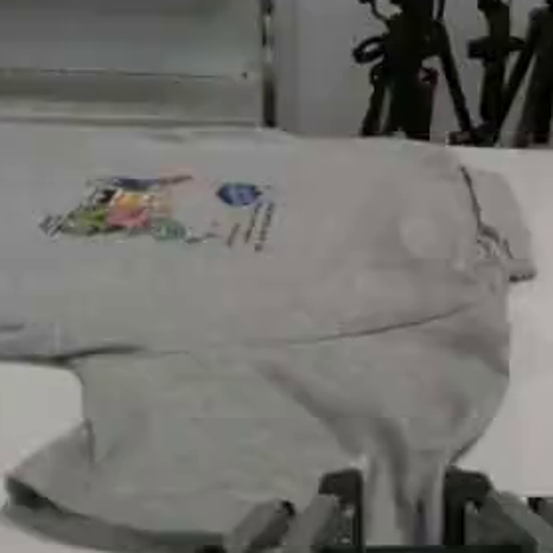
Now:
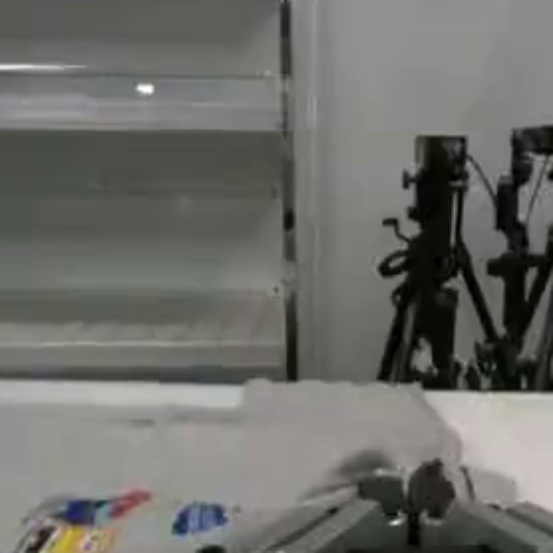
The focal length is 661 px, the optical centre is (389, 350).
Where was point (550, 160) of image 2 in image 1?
out of view
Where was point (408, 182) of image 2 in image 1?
out of view
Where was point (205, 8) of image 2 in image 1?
out of view
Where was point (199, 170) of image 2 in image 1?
out of view
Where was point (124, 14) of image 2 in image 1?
out of view
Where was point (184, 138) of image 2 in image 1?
out of view
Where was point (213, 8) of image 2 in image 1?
out of view
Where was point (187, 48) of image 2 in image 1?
out of view
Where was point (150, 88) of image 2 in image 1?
out of view
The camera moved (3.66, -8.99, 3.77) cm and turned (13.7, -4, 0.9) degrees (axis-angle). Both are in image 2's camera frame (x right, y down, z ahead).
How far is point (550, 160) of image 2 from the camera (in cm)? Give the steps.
Same point in image 1: out of view, so can't triangulate
Estimated depth ≈ 121.2 cm
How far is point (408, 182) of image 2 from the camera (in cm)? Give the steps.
Same point in image 1: out of view, so can't triangulate
Estimated depth ≈ 117.7 cm
